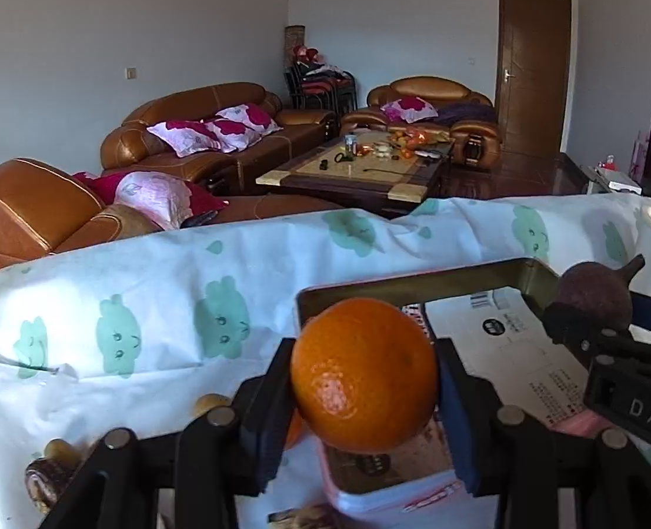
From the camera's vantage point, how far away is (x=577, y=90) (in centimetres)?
307.0

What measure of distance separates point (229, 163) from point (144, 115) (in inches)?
34.09

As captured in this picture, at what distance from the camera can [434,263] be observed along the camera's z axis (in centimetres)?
27.8

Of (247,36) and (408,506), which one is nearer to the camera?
(408,506)

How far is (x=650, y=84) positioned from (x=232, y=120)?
10.973 ft

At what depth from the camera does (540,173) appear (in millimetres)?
3268

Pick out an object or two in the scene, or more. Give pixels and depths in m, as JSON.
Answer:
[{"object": "cloud-print tablecloth", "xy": [140, 325], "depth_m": 0.254}, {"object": "pink tin box", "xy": [394, 492], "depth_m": 0.123}, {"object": "mangosteen", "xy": [597, 293], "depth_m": 0.138}]

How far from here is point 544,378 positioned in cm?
20.8

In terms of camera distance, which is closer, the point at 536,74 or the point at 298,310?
the point at 298,310

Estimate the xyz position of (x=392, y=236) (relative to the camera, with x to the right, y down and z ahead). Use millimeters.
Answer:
(54, -23, 288)

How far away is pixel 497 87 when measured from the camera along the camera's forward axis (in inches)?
139.12

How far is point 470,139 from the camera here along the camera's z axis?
2.970 meters

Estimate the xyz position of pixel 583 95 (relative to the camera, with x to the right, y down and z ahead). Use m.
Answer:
(2.831, -1.911, 2.932)

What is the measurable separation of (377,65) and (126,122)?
2975mm

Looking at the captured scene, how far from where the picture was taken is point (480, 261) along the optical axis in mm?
285

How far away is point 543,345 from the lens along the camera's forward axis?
236mm

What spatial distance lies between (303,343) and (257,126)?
298.2 centimetres

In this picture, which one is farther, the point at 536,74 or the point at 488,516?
the point at 536,74
